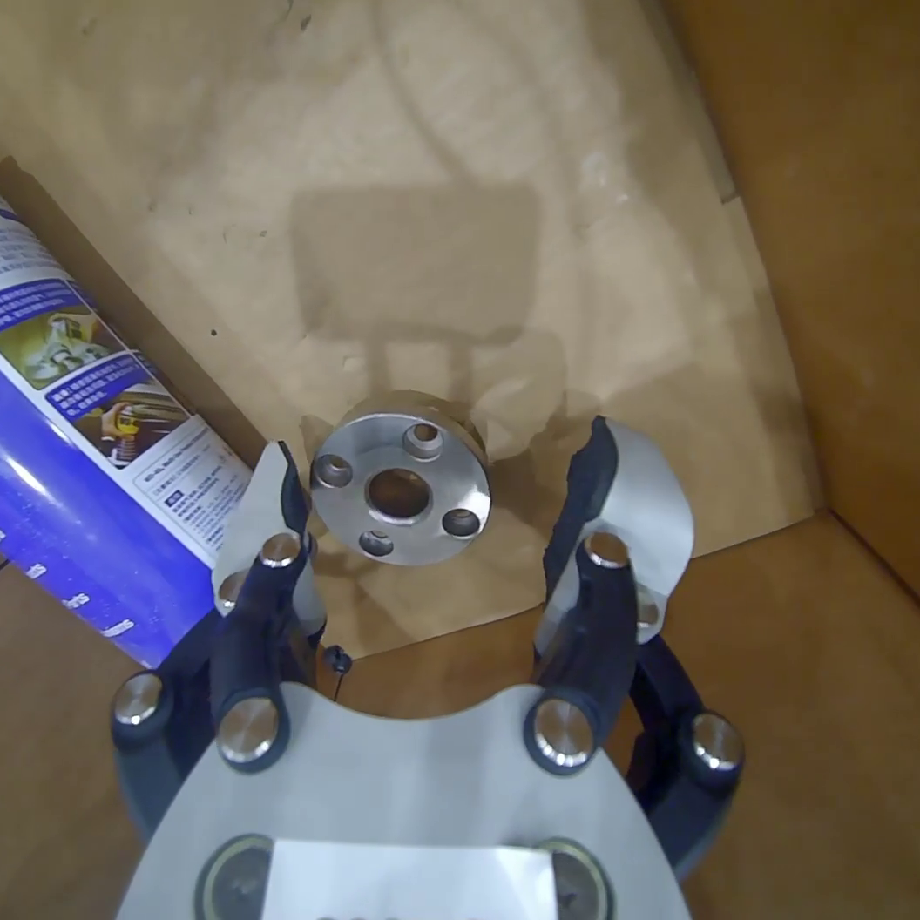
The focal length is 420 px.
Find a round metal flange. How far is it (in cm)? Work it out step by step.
Position in the image: (400, 494)
Edge pixels: (340, 424), (471, 542)
Span in the image = sqrt((471 - 340)^2 + (542 - 424)^2) = 176 px
Actual span ≈ 4.8 cm
Depth = focal length * actual span / span in the image = 420 * 4.8 / 176 = 11.5 cm
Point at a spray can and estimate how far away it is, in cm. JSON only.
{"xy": [12, 393], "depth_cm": 9.2}
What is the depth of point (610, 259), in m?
0.108
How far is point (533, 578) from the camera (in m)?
0.166
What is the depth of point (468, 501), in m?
0.112
